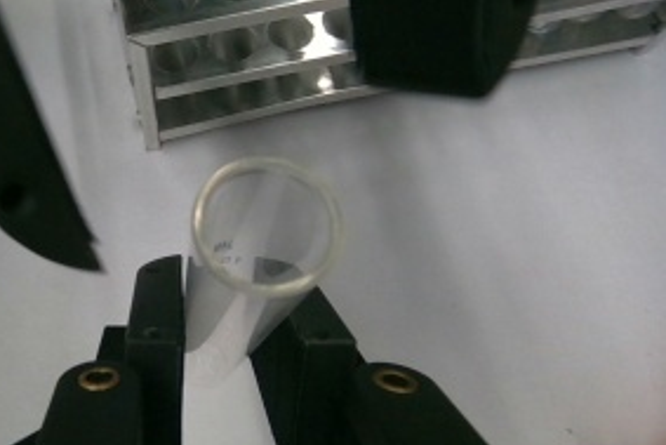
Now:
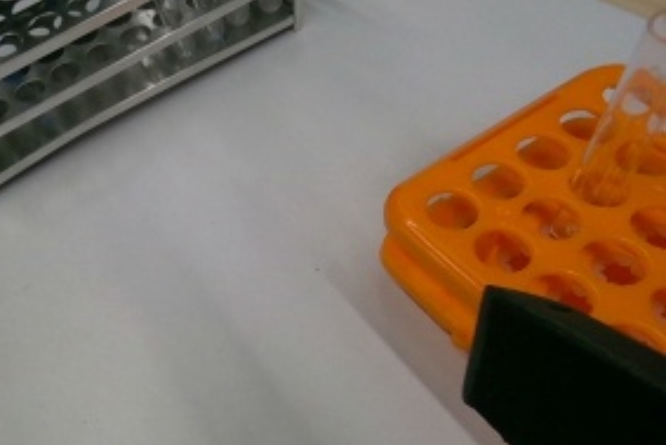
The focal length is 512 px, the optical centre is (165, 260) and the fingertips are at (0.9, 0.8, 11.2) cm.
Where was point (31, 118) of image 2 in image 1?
[283, 73]
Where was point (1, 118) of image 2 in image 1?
[242, 66]
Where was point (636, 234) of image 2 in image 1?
out of view
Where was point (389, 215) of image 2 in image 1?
out of view
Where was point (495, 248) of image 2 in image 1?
out of view
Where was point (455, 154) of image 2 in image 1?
out of view
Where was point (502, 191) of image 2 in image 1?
out of view
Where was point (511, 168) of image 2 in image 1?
out of view
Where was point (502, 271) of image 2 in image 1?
out of view
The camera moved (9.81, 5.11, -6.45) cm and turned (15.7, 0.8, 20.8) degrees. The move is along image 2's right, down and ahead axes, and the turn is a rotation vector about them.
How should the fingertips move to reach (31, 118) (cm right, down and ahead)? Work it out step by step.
Same point in image 1: (283, 73)
Lens distortion: small
Corrected for the turn = (283, 73) rotated by (-15.7, -0.8, -20.8) degrees = (223, 193)
Parallax in x = 223 - 31 = 192 px
Pixels from centre = 223 - 165 = 58 px
Depth = (focal length * move right - pixels from centre * move ahead) / parallax = (512 * 9.81 - 58 * (-6.45)) / 192 = (5022.72 - (-374.1)) / 192 = 5396.82 / 192 = 28.1 cm
Right of the camera = (x - centre x) * depth / focal length = (31 - 165) * 28.1 / 512 = -7.4 cm
Down from the camera = (y - centre y) * depth / focal length = (118 - 260) * 28.1 / 512 = -7.8 cm
Offset = (right, down, depth) - fingertips = (-7.4, -7.8, 28.1) - (0.9, 0.8, 11.2) = (-8.3, -8.6, 16.9) cm
Would the fingertips close on that exact spot? no
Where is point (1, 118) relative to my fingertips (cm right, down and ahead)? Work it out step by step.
Same point in image 1: (242, 66)
Lens distortion: small
Corrected for the turn = (242, 66) rotated by (-15.7, -0.8, -20.8) degrees = (185, 200)
Parallax in x = 185 - 1 = 184 px
Pixels from centre = 185 - 165 = 20 px
Depth = (focal length * move right - pixels from centre * move ahead) / parallax = (512 * 9.81 - 20 * (-6.45)) / 184 = (5022.72 - (-129)) / 184 = 5151.72 / 184 = 28.0 cm
Right of the camera = (x - centre x) * depth / focal length = (1 - 165) * 28.0 / 512 = -9.0 cm
Down from the camera = (y - centre y) * depth / focal length = (118 - 260) * 28.0 / 512 = -7.8 cm
Offset = (right, down, depth) - fingertips = (-9.0, -7.8, 28.0) - (0.9, 0.8, 11.2) = (-9.9, -8.6, 16.8) cm
Would the fingertips close on that exact spot? no
